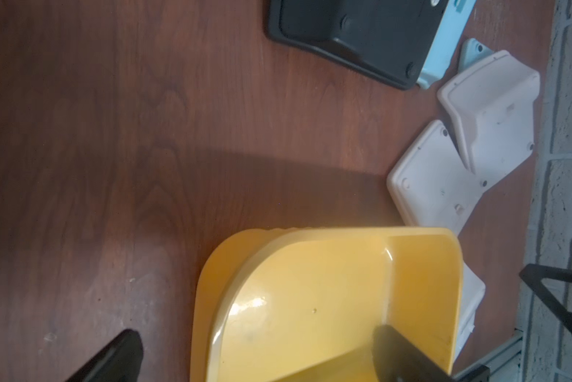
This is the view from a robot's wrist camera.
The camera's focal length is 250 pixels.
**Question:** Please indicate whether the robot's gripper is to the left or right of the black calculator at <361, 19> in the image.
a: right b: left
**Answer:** b

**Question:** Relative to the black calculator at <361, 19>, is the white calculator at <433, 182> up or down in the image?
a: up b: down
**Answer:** b

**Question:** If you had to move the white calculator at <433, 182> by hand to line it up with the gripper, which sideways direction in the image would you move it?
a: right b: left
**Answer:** b

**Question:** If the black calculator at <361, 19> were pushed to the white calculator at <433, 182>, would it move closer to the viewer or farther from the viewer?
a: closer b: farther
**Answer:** b

